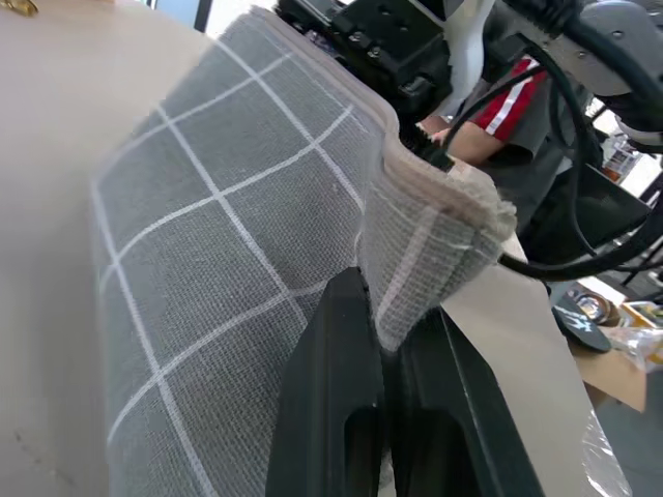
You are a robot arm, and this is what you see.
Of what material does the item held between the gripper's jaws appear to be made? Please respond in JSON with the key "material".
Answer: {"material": "woven fabric"}
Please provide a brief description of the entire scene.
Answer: A black gripper is pinching the edge of a grey cloth item patterned with white lines, above a pale tabletop. Behind it are other robotic equipment and black cables, along with part of a person wearing a red sleeve with a white stripe. Assorted items, including cardboard and clear plastic, are visible in the blurred background at the right.
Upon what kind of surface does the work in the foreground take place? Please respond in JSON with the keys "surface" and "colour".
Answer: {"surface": "tabletop", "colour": "beige"}
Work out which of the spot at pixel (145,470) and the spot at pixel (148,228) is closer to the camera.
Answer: the spot at pixel (145,470)
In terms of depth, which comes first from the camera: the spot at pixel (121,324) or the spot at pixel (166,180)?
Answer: the spot at pixel (121,324)
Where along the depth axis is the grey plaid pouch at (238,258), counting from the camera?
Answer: 11.1 cm
